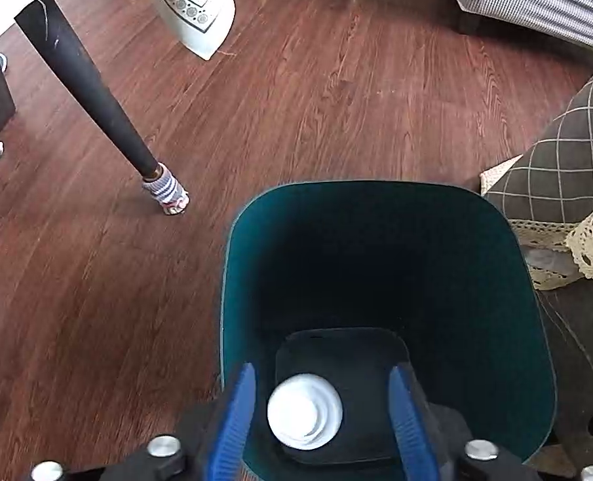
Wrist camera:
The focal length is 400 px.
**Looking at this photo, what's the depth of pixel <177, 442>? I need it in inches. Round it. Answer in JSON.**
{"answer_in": 3}

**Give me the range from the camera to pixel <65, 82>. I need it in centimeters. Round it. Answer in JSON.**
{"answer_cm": 37}

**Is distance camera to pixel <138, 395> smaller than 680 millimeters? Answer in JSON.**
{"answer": true}

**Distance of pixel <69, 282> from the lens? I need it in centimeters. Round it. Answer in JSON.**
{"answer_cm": 57}

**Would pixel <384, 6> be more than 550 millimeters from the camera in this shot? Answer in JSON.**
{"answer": true}

